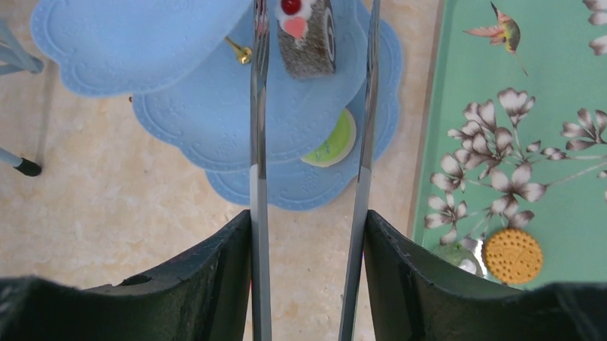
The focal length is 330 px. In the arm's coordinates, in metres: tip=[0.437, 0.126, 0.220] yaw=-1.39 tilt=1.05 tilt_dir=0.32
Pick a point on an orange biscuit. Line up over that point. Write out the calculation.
Orange biscuit: pixel (512, 253)
Going straight down, the gripper lands at: (359, 221)
Error right in the image ≈ 0.138 m
Error up in the image ≈ -0.029 m
Image right, in the arm's axes = (cos(yaw), sin(yaw)) = (cos(-1.39), sin(-1.39)) = (0.180, -0.984)
Image up, in the arm's axes = (-sin(yaw), cos(yaw)) = (0.984, 0.180)
Move = error right × image right + error up × image up = 0.138 × (0.180, -0.984) + (-0.029) × (0.984, 0.180) = (-0.004, -0.141) m
Target = tip + move = (0.437, 0.126) + (-0.004, -0.141) = (0.433, -0.015) m
Distance to move = √((-0.004)² + (-0.141)²) = 0.141 m
Lined up to begin with (within 0.02 m)? 0.141 ≥ 0.02, so no
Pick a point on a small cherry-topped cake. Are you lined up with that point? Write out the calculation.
Small cherry-topped cake: pixel (304, 7)
Going straight down, the gripper lands at: (359, 221)
Error right in the image ≈ -0.019 m
Error up in the image ≈ 0.147 m
Image right, in the arm's axes = (cos(yaw), sin(yaw)) = (cos(-1.39), sin(-1.39)) = (0.180, -0.984)
Image up, in the arm's axes = (-sin(yaw), cos(yaw)) = (0.984, 0.180)
Move = error right × image right + error up × image up = -0.019 × (0.180, -0.984) + 0.147 × (0.984, 0.180) = (0.141, 0.045) m
Target = tip + move = (0.437, 0.126) + (0.141, 0.045) = (0.578, 0.171) m
Distance to move = √(0.141² + 0.045²) = 0.148 m
Lined up (within 0.02 m)? 0.148 ≥ 0.02, so no
